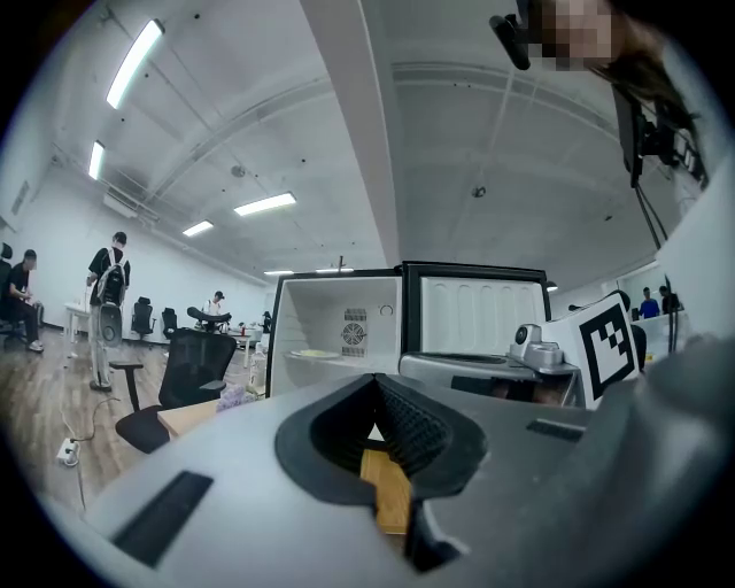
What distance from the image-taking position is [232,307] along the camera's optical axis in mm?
4765

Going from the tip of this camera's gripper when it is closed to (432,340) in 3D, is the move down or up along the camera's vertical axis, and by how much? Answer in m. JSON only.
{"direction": "down", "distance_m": 0.048}

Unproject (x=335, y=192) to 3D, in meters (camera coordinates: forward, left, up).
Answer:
(3.045, 0.649, 1.933)

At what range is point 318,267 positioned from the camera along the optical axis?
20.019ft

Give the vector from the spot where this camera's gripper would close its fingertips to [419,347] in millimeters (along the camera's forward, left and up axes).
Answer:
(231, -96, -61)

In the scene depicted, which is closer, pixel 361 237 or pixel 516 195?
pixel 516 195

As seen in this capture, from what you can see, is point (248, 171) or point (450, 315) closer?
point (450, 315)

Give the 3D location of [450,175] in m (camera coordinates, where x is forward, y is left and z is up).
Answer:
(2.233, -1.251, 1.811)

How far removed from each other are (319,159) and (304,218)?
1656 mm

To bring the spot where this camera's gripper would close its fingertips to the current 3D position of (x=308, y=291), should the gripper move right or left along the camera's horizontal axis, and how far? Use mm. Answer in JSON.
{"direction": "left", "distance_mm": 217}

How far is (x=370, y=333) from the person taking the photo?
2.054ft

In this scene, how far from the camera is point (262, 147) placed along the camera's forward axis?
196.3 cm

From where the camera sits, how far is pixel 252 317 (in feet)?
16.749

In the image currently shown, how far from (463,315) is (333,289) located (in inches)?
15.33

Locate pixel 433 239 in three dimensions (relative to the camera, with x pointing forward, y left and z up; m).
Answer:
(3.798, -1.485, 1.230)

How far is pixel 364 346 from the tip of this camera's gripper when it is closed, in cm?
52.8

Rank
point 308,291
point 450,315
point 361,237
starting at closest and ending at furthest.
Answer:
1. point 450,315
2. point 308,291
3. point 361,237

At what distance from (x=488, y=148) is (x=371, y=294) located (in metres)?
2.777

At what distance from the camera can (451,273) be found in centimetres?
37.6

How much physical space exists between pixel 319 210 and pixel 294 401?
407.1 cm

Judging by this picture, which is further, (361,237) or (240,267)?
(240,267)

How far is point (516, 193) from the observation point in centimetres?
220.7

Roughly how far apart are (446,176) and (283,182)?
9.321 ft

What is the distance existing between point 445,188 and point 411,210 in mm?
749

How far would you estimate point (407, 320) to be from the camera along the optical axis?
363 millimetres

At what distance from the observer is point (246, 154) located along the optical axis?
2006mm

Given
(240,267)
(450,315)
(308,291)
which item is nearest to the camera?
(450,315)
